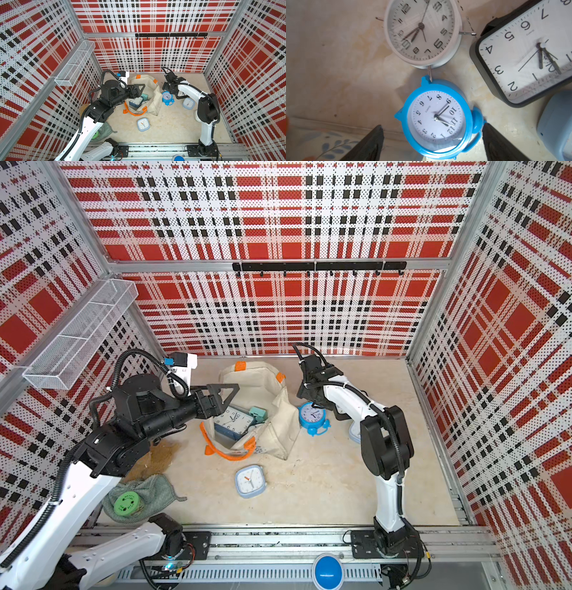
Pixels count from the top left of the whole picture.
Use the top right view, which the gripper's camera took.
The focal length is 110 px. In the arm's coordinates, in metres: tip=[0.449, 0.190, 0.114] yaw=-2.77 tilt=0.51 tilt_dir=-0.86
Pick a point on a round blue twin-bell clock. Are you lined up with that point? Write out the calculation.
Round blue twin-bell clock: at (439, 122)
Spot straight below the gripper: (440, 106)
Gap right in the image ~ -0.002 m
Gap up in the image ~ -0.024 m
Image right, in the arm's axes = (cos(yaw), sin(yaw)) = (cos(-2.77), sin(-2.77)) = (-0.932, -0.363)
Image up, in the arm's axes = (-sin(yaw), cos(yaw)) = (0.363, -0.932)
Move = gap right * image right + gap up * image up = -0.002 * (-0.932, -0.363) + (-0.024) * (0.363, -0.932) = (-0.007, 0.023) m
New position = tip + move = (0.449, 0.190) + (-0.007, 0.023) = (0.442, 0.213) m
Distance to move = sqrt((-0.007)**2 + 0.023**2) = 0.024 m
Lined up (within 0.02 m)? 0.024 >= 0.02, so no
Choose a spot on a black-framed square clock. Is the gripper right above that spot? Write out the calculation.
Black-framed square clock: at (534, 45)
Spot straight below the gripper: (440, 106)
Gap right in the image ~ 0.120 m
Gap up in the image ~ 0.083 m
Image right, in the arm's axes = (cos(yaw), sin(yaw)) = (cos(-2.77), sin(-2.77)) = (-0.932, -0.363)
Image up, in the arm's axes = (-sin(yaw), cos(yaw)) = (0.363, -0.932)
Move = gap right * image right + gap up * image up = 0.120 * (-0.932, -0.363) + 0.083 * (0.363, -0.932) = (-0.082, -0.121) m
New position = tip + move = (0.449, 0.190) + (-0.082, -0.121) = (0.367, 0.069) m
Distance to move = sqrt((-0.082)**2 + (-0.121)**2) = 0.146 m
Lined up (within 0.02 m)? 0.146 >= 0.02, so no
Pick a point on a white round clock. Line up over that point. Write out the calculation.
White round clock: at (422, 22)
Spot straight below the gripper: (440, 106)
Gap right in the image ~ -0.023 m
Gap up in the image ~ 0.113 m
Image right, in the arm's axes = (cos(yaw), sin(yaw)) = (cos(-2.77), sin(-2.77)) = (-0.932, -0.363)
Image up, in the arm's axes = (-sin(yaw), cos(yaw)) = (0.363, -0.932)
Move = gap right * image right + gap up * image up = -0.023 * (-0.932, -0.363) + 0.113 * (0.363, -0.932) = (0.062, -0.097) m
New position = tip + move = (0.449, 0.190) + (0.062, -0.097) = (0.511, 0.093) m
Distance to move = sqrt(0.062**2 + (-0.097)**2) = 0.115 m
Lined up to begin with (within 0.02 m)? 0.115 >= 0.02, so no
